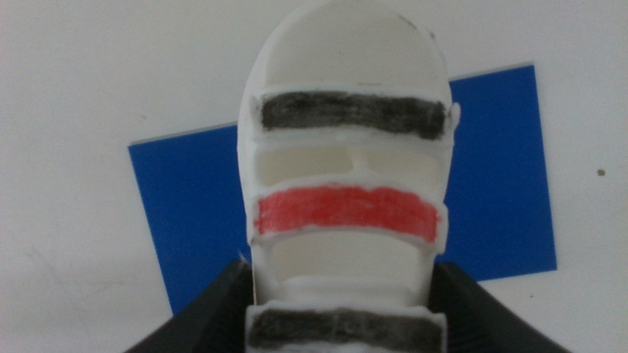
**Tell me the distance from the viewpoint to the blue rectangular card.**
approx. 207 millimeters

